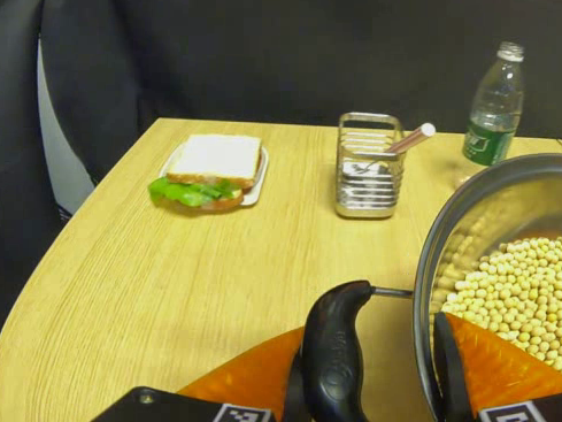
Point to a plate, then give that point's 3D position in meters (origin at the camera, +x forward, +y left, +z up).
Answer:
[255, 188], at (0.468, 0.032, 0.032)

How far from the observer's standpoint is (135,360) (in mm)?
286

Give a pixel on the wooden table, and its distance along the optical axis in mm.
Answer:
[155,286], 356 mm

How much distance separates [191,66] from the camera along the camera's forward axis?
27.21 inches

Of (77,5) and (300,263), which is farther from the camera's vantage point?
(77,5)

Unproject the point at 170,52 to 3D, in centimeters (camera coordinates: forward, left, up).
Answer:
(67.4, 24.6, 35.1)

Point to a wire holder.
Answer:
(368, 167)

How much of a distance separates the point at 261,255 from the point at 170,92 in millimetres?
535

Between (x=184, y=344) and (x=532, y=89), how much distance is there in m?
0.777

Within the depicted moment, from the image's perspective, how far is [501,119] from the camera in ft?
1.243

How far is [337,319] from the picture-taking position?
0.439 ft

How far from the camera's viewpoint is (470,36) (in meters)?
0.539

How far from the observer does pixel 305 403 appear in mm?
105

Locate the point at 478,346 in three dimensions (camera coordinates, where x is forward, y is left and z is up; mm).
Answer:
(111, -65, -59)

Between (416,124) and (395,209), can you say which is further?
(416,124)

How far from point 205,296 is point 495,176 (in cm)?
28.5

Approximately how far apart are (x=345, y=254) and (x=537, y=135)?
0.605m

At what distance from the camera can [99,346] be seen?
0.292m

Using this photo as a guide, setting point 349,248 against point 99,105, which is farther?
point 99,105

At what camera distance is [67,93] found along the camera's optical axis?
674 millimetres
